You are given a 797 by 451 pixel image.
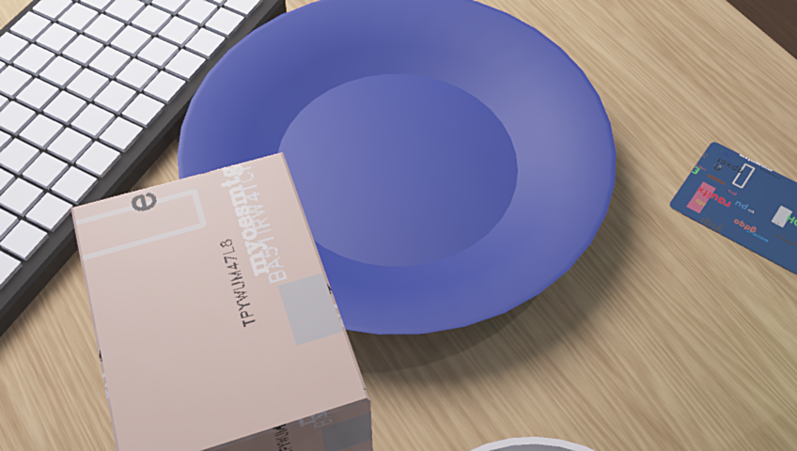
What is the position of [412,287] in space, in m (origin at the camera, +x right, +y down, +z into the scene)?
(0.007, 0.030, 0.459)

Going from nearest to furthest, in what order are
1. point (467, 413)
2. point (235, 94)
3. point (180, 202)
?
point (180, 202) < point (467, 413) < point (235, 94)

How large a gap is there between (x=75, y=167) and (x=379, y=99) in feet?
0.55

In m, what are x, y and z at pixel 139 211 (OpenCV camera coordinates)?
(-0.075, -0.004, 0.276)

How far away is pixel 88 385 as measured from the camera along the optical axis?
44.0cm

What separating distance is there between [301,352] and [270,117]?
28.8 cm

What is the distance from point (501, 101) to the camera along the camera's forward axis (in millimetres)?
528

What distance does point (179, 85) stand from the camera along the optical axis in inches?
20.49

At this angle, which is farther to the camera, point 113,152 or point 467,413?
point 113,152

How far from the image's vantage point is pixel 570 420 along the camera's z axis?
431 mm

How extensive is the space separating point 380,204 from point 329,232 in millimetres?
31

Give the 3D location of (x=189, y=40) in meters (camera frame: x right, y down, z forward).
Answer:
(-0.119, -0.105, 0.543)

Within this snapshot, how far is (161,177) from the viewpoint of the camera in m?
0.51

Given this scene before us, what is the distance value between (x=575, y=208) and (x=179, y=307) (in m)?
0.26

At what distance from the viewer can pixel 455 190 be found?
498 mm

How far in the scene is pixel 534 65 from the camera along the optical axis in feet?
1.74

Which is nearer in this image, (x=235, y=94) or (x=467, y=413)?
(x=467, y=413)

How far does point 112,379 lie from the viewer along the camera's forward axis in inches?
9.70

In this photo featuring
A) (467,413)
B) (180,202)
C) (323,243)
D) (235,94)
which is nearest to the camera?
(180,202)

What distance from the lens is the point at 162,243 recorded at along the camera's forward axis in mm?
270

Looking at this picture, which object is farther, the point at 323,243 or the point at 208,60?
the point at 208,60

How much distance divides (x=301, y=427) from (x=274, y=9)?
0.37 m
